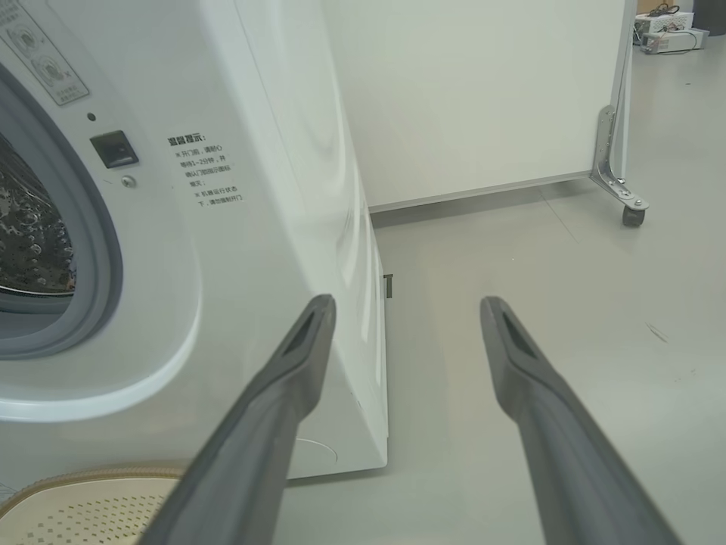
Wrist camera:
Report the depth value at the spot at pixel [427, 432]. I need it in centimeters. 54.6 centimeters
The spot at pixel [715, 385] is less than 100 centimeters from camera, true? yes
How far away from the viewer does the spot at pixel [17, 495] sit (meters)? 0.437 meters
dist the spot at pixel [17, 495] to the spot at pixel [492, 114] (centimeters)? 101.1 centimeters
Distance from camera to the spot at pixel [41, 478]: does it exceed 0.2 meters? yes
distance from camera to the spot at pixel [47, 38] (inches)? 8.3 inches
